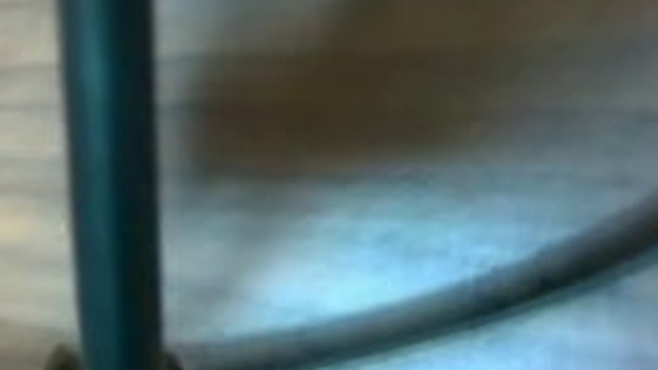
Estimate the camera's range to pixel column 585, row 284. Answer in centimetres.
The depth is 10.4 cm.
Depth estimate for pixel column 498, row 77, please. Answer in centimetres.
The camera is 9.4 cm from pixel column 498, row 77.
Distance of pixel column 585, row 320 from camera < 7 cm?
No.
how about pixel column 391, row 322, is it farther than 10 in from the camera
No.
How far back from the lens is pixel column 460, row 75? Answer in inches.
Roughly 3.7 in.
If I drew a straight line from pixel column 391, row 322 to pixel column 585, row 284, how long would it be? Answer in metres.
I get 0.023 m.
